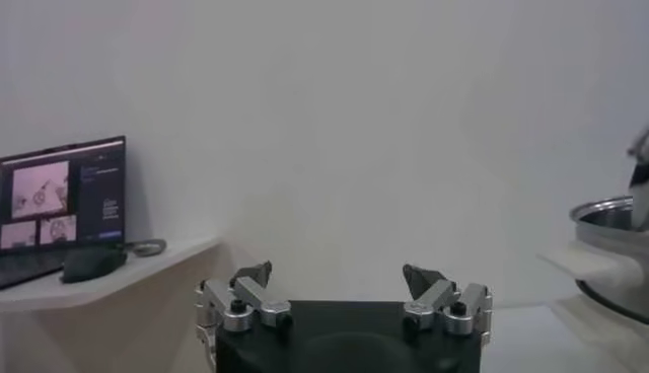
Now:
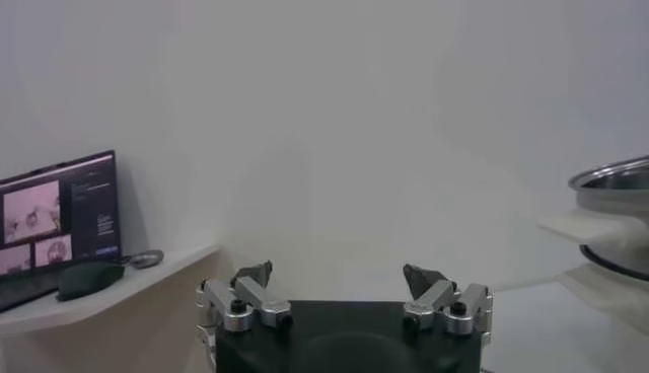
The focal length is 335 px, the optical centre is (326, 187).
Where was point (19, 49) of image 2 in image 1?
[40, 28]
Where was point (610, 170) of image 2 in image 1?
[612, 204]
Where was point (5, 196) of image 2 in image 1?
[15, 172]
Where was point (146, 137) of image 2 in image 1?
[157, 126]
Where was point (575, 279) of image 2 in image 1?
[567, 309]
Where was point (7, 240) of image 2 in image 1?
[14, 215]
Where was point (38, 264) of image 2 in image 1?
[42, 241]
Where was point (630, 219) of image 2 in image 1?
[625, 259]
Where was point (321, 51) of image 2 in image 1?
[337, 56]
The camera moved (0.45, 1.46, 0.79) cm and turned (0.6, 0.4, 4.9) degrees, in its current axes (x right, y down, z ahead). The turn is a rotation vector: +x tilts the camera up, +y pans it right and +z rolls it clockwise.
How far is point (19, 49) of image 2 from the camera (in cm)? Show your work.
Match in image 1: (40, 28)
Lens distortion: small
Without the rotation = (40, 28) rotated by (-0.6, -0.4, -4.9) degrees = (25, 56)
Disparity in y = 56 - 49 = 7 px, too small to triangulate
Estimated depth ≈ 80.2 cm
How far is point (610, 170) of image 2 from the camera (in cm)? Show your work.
Match in image 1: (612, 204)
Lens distortion: small
Without the rotation = (612, 204) rotated by (-0.6, -0.4, -4.9) degrees = (609, 183)
Disparity in y = 183 - 170 = 13 px
Pixels from centre = 183 - 187 = -4 px
Depth = (focal length * move down - pixels from centre * move ahead) / disparity = (335 * 1.46 - (-4) * 0.79) / 13 = (489.1 - (-3.16)) / 13 = 492.26 / 13 = 37.9 cm
